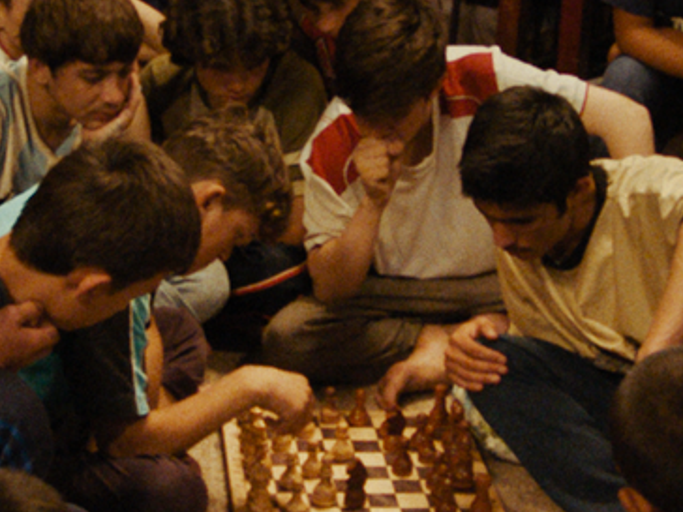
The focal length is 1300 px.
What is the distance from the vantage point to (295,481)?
269cm

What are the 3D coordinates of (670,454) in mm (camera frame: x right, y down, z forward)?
(424, 255, 1722)

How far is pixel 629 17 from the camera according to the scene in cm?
377

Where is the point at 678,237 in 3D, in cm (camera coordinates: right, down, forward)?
(67, -4, 263)

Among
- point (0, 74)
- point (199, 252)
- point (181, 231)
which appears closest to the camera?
point (181, 231)

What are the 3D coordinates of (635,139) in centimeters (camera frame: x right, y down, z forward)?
(71, -28, 317)

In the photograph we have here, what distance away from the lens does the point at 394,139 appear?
2938 millimetres

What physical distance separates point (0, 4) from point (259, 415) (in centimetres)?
126

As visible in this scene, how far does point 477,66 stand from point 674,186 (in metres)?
0.66

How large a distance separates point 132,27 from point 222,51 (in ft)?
1.03

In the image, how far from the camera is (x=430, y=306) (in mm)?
3247

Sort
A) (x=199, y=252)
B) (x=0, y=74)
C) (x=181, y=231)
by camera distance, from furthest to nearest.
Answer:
1. (x=0, y=74)
2. (x=199, y=252)
3. (x=181, y=231)

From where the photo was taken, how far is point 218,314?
3.40 m

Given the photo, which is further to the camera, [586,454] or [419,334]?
[419,334]

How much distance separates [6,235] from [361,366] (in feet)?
4.10

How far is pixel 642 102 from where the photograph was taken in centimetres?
373

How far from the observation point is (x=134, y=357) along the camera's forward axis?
2.31 metres

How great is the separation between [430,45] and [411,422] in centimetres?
88

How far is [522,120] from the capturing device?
2472 millimetres

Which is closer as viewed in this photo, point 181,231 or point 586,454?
point 181,231

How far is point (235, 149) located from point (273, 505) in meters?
0.72

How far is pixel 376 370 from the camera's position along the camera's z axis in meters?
3.25

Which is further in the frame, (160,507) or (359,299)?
(359,299)
